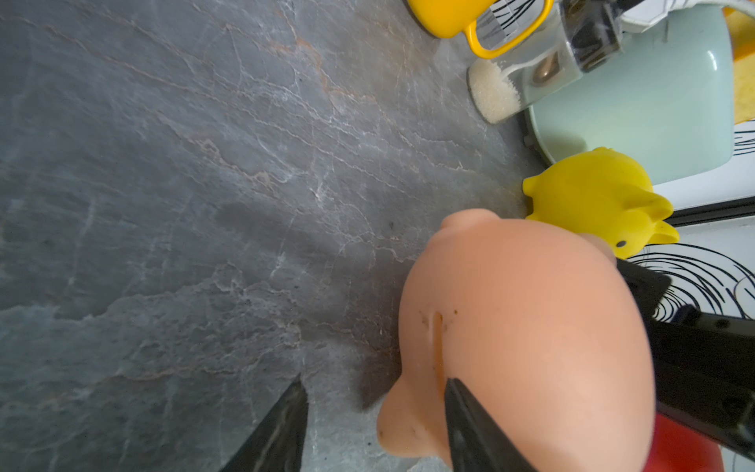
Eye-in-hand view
- You're looking through the wrist camera. How would you move to aim straight at the yellow piggy bank, in cm? Just the number. Positive means right and up.
= (20.7, 0.9)
- Distance from the jaw tips to the yellow piggy bank along the approach axis, in cm? Just the number.
= 18.1
